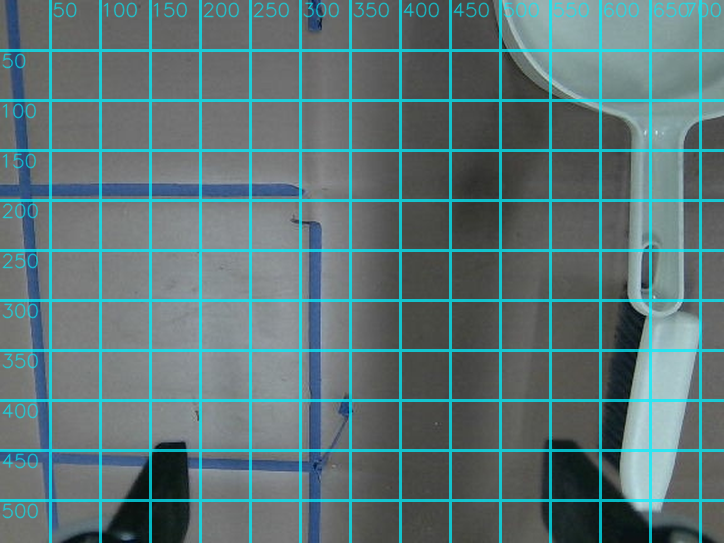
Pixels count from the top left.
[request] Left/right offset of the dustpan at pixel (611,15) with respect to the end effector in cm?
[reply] right 20.0 centimetres
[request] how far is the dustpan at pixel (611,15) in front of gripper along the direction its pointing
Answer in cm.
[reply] approximately 30.1 centimetres
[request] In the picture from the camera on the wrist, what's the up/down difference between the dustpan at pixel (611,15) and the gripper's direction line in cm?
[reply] up 19.6 centimetres
